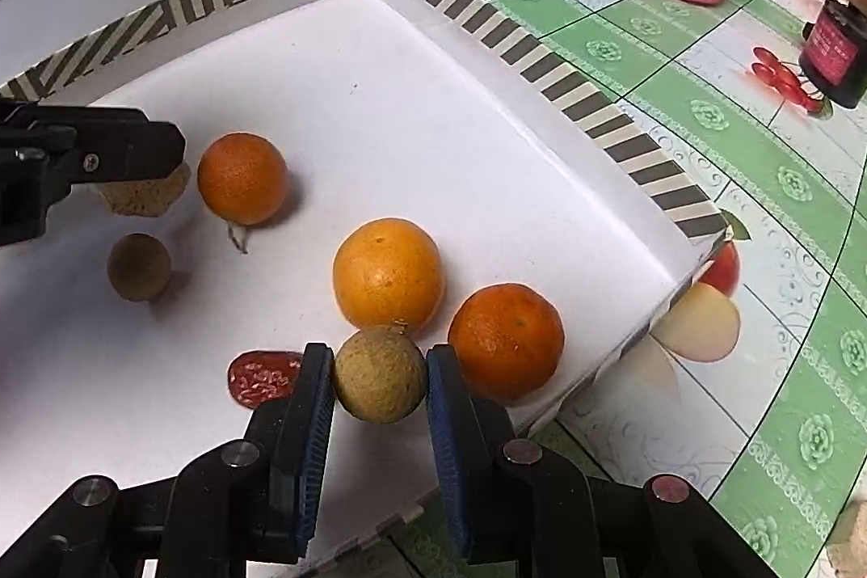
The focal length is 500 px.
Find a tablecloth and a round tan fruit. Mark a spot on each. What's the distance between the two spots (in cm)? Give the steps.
Tablecloth: at (768, 402), depth ≈ 12.7 cm
Round tan fruit: at (381, 374), depth ≈ 10.8 cm
Gap in the image plane ≈ 14.0 cm
Depth gap = 12.7 - 10.8 = 1.9 cm
Distance = √(gap in the image plane² + depth gap²) = √(14.0² + 1.9²) = 14.1 cm
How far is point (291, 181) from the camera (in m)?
0.18
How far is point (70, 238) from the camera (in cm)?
17.3
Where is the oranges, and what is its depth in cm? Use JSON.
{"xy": [388, 273], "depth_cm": 13.1}
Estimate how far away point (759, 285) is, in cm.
15.3
